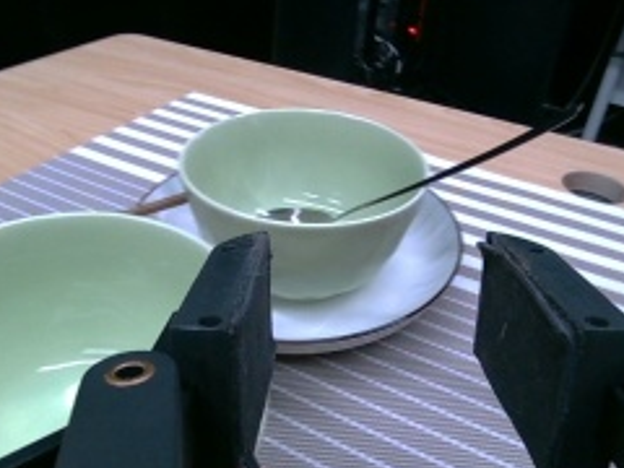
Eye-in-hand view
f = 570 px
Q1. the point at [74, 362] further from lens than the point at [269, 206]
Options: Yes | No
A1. No

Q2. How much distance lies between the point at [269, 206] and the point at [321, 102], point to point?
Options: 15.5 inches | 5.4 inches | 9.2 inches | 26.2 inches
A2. 9.2 inches

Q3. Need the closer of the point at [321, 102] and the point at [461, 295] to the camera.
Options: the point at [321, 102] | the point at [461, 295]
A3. the point at [461, 295]

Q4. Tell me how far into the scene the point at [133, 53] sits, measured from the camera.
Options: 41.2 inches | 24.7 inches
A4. 24.7 inches

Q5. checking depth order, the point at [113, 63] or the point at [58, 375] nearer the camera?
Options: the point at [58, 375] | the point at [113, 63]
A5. the point at [58, 375]

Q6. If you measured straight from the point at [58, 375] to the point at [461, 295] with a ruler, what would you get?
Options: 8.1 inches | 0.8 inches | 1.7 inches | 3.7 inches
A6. 8.1 inches

